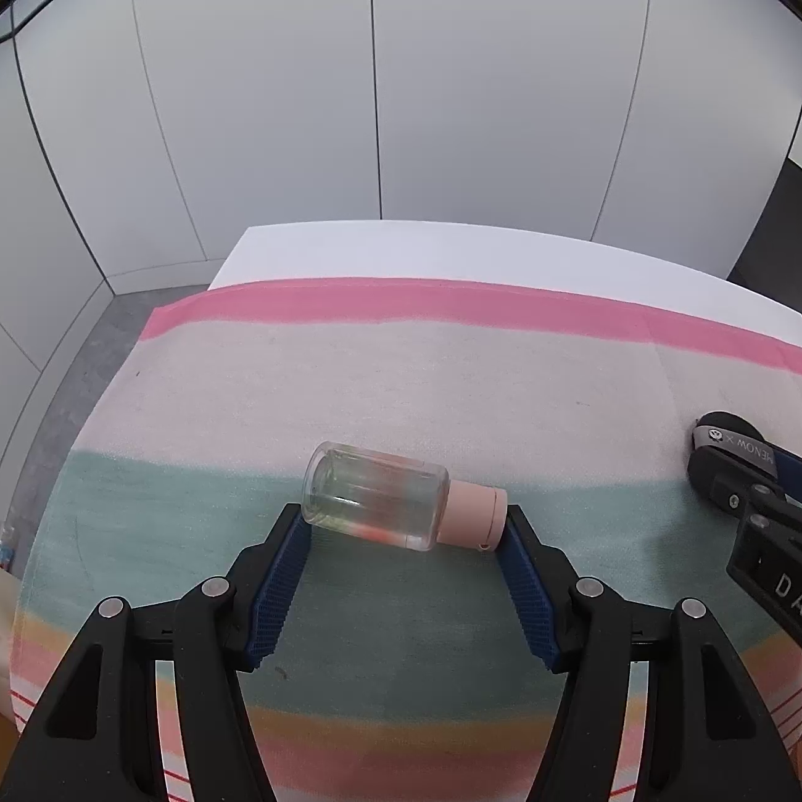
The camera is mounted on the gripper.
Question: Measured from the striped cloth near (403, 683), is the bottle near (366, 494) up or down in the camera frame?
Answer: Up.

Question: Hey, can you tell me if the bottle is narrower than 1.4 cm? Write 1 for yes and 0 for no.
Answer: 0

